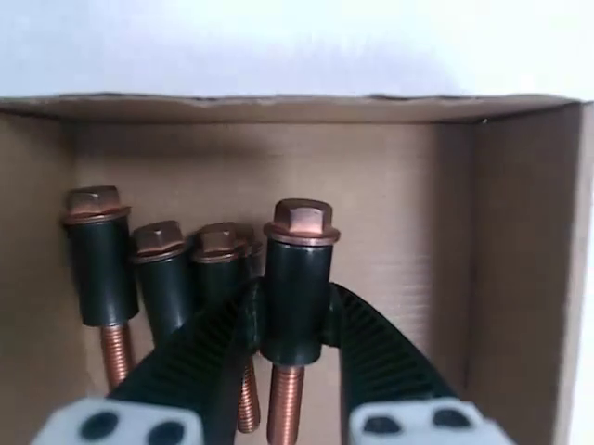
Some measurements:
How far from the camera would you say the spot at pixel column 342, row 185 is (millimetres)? 152 millimetres
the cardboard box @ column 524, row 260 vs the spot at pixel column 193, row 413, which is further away The cardboard box @ column 524, row 260
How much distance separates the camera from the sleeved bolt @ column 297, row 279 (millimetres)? 117 millimetres
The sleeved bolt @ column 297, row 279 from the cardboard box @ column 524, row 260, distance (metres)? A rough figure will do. 0.08 metres
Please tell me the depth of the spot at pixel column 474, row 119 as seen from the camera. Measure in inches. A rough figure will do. 6 inches
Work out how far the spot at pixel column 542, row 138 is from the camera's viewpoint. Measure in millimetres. 125 millimetres
